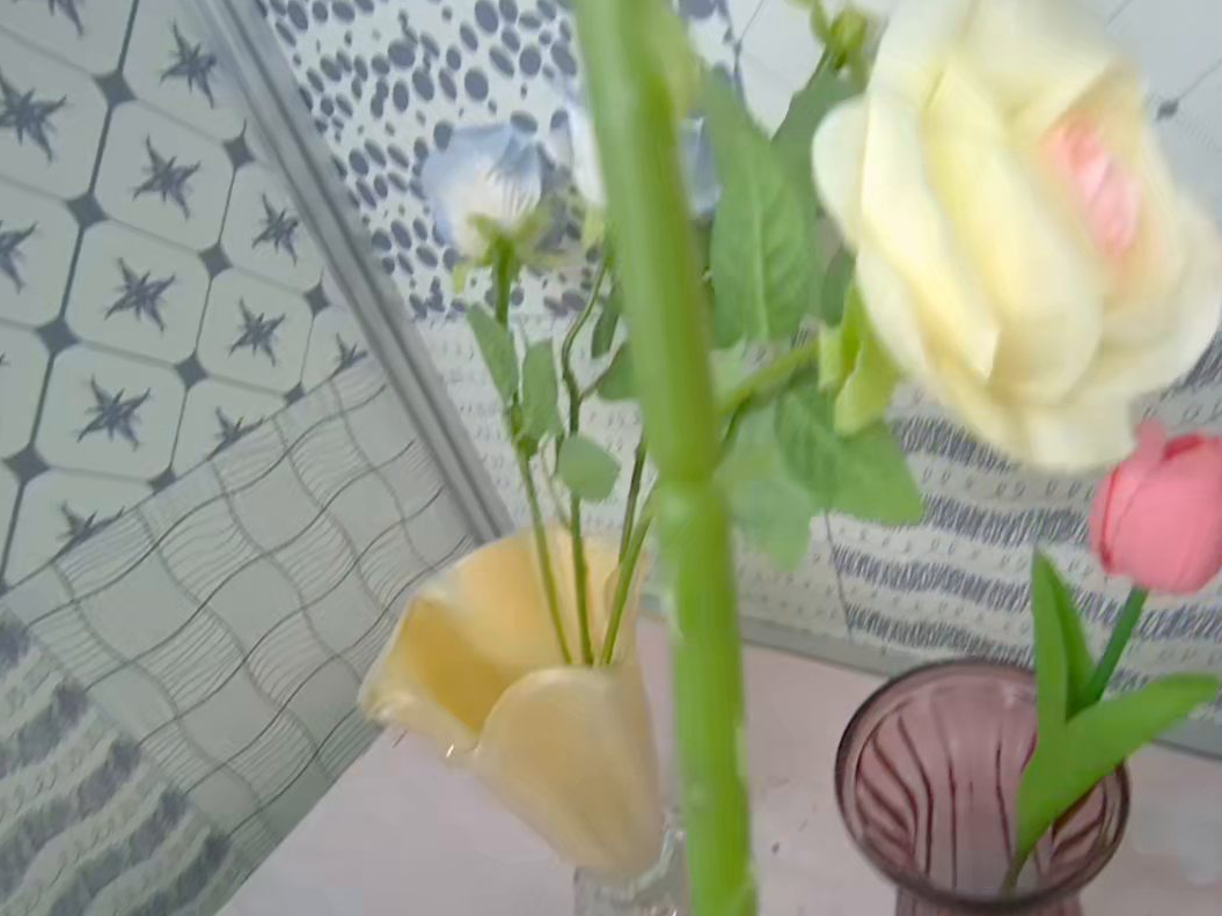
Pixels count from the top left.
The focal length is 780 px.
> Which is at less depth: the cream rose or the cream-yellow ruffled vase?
The cream rose
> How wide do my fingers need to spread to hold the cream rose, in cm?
8.5 cm
